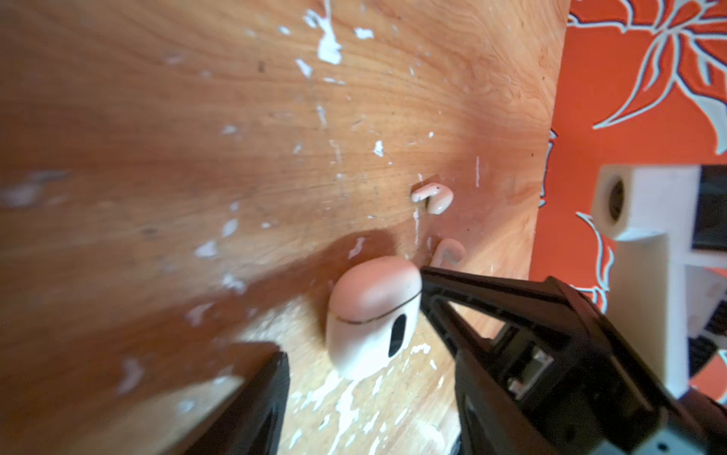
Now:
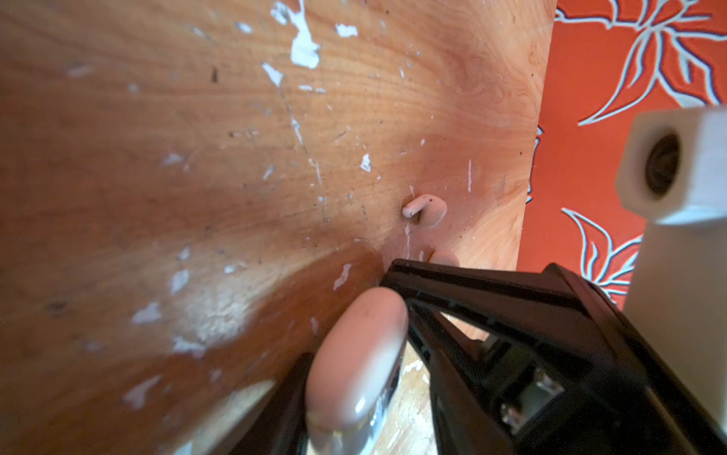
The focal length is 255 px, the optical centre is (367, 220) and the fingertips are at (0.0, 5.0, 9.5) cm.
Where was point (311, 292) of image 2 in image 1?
[329, 257]
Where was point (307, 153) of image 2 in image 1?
[329, 135]
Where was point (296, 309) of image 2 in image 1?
[316, 270]
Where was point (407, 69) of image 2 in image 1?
[416, 68]
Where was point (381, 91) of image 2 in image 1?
[393, 86]
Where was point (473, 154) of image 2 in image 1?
[480, 151]
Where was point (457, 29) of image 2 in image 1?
[465, 33]
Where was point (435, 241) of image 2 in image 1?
[443, 229]
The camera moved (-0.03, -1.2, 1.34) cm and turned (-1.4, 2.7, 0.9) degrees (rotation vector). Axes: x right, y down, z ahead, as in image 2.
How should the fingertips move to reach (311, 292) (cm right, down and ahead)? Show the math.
Same point in image 1: (329, 257)
Lens distortion: small
Without the rotation = (329, 257) rotated by (1.4, -2.7, -0.9) degrees = (317, 252)
Disparity in y = 252 − 292 = -40 px
Pixels from centre = 252 − 220 = 32 px
Depth = (focal length × move down − pixels from centre × move ahead) ÷ disparity = (255 × (-1.2) − 32 × 1.34) ÷ (-40) = (-306 − 42.88) ÷ (-40) = -348.88 ÷ (-40) = 8.7 cm
Right of the camera ≈ -1.9 cm
Down from the camera ≈ 2.3 cm
From the fingertips = (right, down, depth) − fingertips = (-1.9, 2.3, 8.7) − (0.0, 5.0, 9.5) = (-1.9, -2.7, -0.8) cm
Is that point where the fingertips would close? no
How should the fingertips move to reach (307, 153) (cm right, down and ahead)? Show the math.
Same point in image 1: (329, 135)
Lens distortion: small, but non-square pixels can throw off triangulation
Depth by eye ≈ 8.0 cm
Right of the camera = (x − centre x) × depth ÷ focal length = (307 − 367) × 8.0 ÷ 255 = -1.9 cm
Down from the camera = (y − centre y) × depth ÷ focal length = (153 − 220) × 8.0 ÷ 255 = -2.1 cm
From the fingertips = (right, down, depth) − fingertips = (-1.9, -2.1, 8.0) − (0.0, 5.0, 9.5) = (-1.9, -7.1, -1.5) cm
Is that point where the fingertips would close? no
